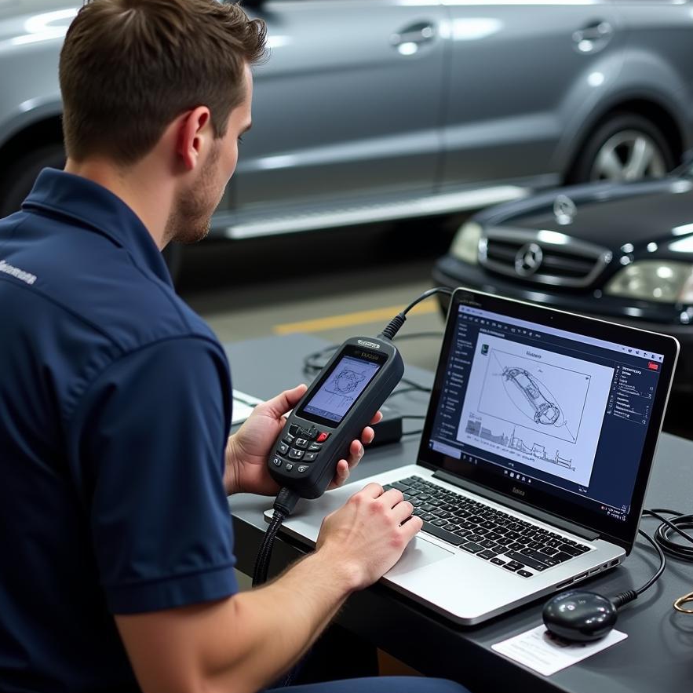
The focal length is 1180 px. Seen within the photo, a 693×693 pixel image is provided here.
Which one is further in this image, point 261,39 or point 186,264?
point 186,264

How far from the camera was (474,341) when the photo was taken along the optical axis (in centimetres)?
184

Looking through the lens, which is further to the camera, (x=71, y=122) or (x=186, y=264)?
(x=186, y=264)

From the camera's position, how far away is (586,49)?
20.2ft

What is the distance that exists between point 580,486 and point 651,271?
2242mm

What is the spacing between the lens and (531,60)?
5943 mm

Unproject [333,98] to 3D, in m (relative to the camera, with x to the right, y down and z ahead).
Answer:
(-0.06, -1.12, 5.31)

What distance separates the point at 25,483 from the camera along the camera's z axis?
1241 mm

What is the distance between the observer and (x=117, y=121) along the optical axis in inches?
52.6

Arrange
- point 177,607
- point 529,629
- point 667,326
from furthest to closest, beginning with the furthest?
point 667,326
point 529,629
point 177,607

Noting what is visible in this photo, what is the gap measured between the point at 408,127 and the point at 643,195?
1564 mm

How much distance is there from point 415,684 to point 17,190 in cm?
357

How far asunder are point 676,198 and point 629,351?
2.77m

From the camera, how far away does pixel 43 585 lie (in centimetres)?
126

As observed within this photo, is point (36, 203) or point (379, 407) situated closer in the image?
point (36, 203)

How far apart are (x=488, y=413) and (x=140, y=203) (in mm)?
688

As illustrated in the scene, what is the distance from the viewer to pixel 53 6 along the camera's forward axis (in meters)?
4.75

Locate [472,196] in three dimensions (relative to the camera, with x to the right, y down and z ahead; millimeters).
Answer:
(642, -762, 5993)

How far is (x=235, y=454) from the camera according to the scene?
1832 mm

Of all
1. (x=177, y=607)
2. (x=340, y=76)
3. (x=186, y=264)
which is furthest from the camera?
(x=186, y=264)

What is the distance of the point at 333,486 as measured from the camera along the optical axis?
5.91 feet

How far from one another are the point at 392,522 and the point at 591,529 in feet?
0.99

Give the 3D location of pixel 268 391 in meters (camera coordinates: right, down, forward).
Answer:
(-0.16, 0.09, 2.42)
